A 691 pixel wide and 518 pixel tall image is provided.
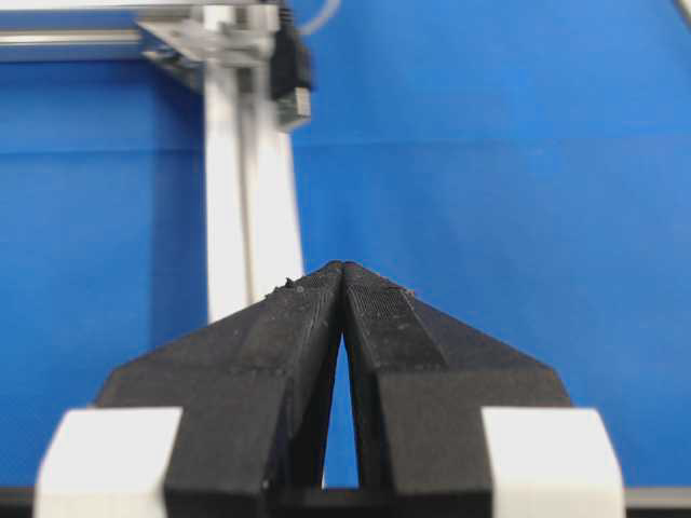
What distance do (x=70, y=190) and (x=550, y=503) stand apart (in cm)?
24.6

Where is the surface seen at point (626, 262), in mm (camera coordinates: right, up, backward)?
(118, -3, -276)

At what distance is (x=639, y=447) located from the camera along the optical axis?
229mm

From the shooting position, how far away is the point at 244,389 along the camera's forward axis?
0.073 meters

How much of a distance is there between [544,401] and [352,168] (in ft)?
0.746

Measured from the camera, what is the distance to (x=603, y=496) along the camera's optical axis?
0.199 ft

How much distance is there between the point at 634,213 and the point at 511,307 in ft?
0.262

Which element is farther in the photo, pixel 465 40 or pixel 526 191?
pixel 465 40

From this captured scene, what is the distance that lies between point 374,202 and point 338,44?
0.331 feet

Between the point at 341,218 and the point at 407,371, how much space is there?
0.202 m

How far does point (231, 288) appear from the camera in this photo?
0.749ft

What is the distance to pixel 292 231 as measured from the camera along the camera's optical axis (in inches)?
9.50

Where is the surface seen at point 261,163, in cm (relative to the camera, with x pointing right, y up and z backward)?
(-2.7, 3.4, -25.4)

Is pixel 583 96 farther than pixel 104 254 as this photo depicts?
Yes

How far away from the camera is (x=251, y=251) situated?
241mm

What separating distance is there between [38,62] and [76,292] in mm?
128

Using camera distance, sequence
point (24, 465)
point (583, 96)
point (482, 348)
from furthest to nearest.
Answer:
point (583, 96) → point (24, 465) → point (482, 348)

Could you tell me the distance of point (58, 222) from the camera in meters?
0.259

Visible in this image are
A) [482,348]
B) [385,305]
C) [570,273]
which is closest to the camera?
[482,348]

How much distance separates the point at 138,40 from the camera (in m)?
0.305

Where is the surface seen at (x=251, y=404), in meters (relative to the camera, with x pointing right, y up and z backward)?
(-0.008, -0.015, -0.071)

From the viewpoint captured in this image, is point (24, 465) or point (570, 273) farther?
point (570, 273)

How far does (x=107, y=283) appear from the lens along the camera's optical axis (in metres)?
0.246
